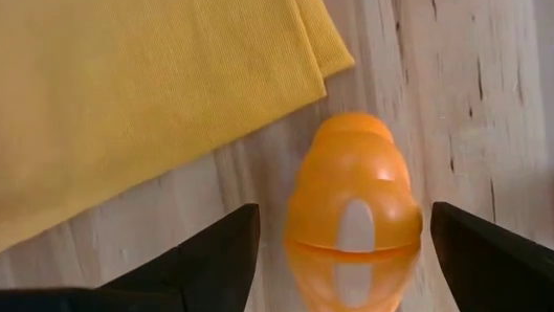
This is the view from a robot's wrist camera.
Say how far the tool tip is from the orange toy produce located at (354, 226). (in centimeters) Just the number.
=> 1.7
